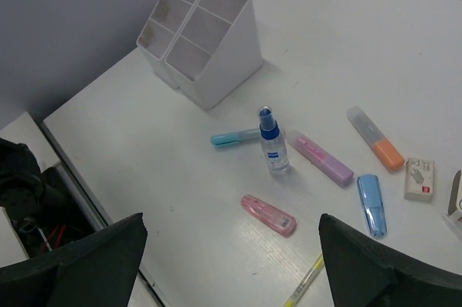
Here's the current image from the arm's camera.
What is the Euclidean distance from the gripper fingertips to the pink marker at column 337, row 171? approximately 11.9 inches
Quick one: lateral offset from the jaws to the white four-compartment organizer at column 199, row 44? 2.7 inches left
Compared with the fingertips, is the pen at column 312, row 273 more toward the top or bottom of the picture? bottom
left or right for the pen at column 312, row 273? right
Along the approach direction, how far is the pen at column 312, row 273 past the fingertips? approximately 2.9 inches
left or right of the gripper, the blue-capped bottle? right
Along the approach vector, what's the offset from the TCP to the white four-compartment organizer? approximately 16.1 inches
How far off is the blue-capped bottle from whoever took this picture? approximately 14.9 inches
